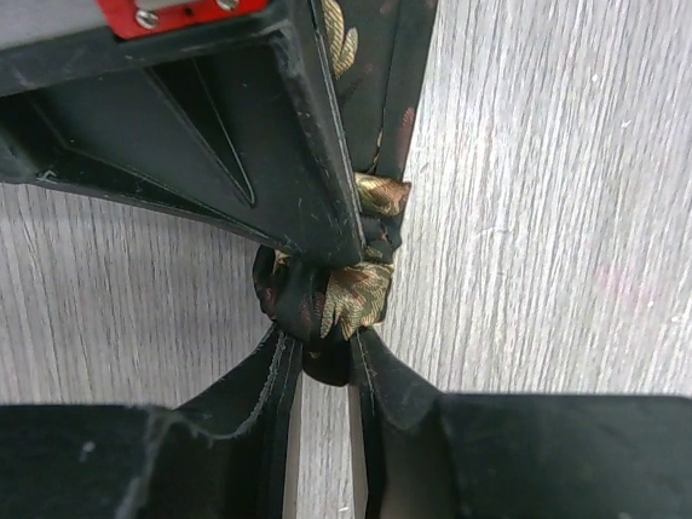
For this image, determine the depth of the spot at column 328, row 495.
approximately 18 cm
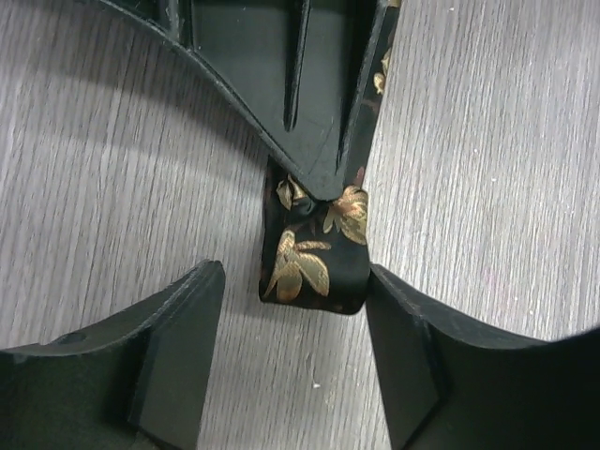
For this image, determine the depth of the spot at column 251, row 403.
approximately 16 cm
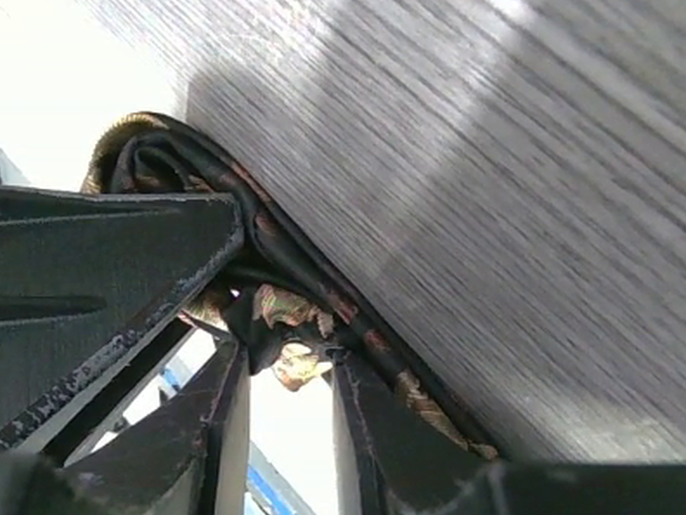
For this image, determine the depth of the spot at column 246, row 104.
approximately 13 cm
